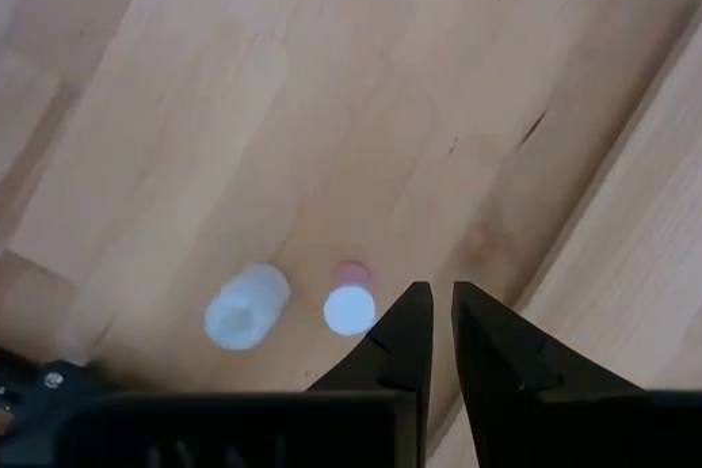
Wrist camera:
1. Would cropping away the left half of this picture keep the white bottle @ [241, 314] in view?
no
2. If you pull the white bottle @ [241, 314] toward the centre of the photo, on which side of it are you, left or right?
right
3. Would turning the camera right swing it away from or toward the plain light-wood board @ [682, 284]?
toward
